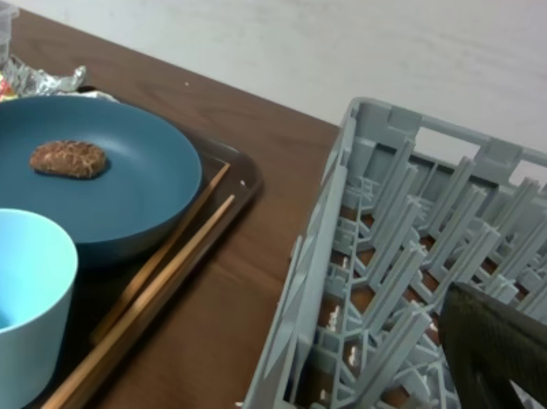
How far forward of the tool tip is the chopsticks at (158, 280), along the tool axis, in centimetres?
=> 17.7 cm
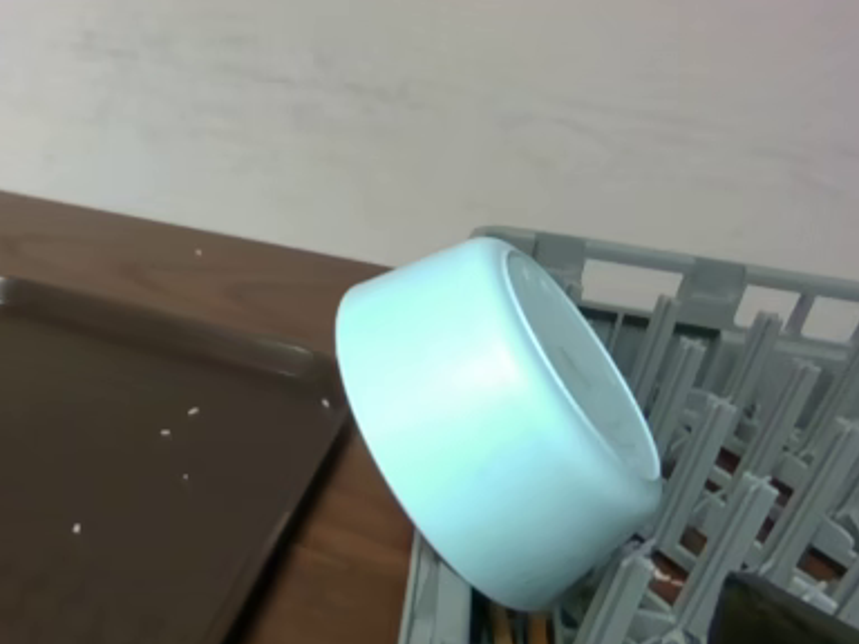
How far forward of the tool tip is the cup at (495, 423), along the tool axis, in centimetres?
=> 9.3 cm
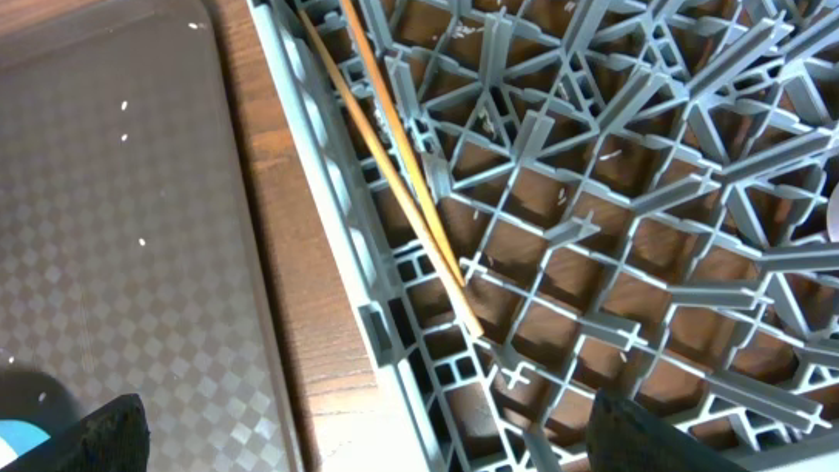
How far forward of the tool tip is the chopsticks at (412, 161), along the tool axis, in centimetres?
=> 23.4 cm
